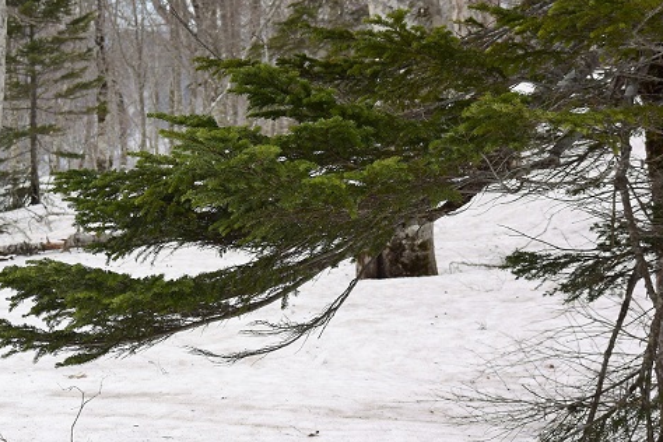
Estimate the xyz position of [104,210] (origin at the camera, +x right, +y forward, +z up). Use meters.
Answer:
(-0.83, 5.87, 0.04)

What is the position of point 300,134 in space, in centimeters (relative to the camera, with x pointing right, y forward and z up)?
(-11, 544, 29)

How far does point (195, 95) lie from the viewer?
38027 mm

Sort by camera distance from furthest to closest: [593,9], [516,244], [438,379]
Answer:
[516,244], [438,379], [593,9]

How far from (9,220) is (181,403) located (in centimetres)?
2493

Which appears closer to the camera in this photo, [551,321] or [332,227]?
[332,227]

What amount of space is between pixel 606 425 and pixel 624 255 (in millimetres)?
1118

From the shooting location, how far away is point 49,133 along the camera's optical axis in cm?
3974

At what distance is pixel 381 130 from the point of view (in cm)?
568

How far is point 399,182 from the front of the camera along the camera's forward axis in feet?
17.2

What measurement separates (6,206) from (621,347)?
2849 cm

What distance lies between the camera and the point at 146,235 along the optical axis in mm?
6396

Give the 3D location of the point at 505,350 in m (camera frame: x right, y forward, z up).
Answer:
(1.65, 15.40, -1.23)

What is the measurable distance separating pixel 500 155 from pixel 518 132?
0.69 metres

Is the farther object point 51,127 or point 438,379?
point 51,127

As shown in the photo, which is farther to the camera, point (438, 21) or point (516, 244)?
point (516, 244)

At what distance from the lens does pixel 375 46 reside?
20.3ft

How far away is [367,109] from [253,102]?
19.9 inches

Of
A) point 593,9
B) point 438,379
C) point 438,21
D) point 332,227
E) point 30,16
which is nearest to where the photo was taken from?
point 593,9

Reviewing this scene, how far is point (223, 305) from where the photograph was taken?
21.4 feet

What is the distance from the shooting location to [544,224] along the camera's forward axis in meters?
25.0

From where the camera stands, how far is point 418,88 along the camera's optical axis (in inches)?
274

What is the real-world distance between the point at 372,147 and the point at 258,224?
51cm
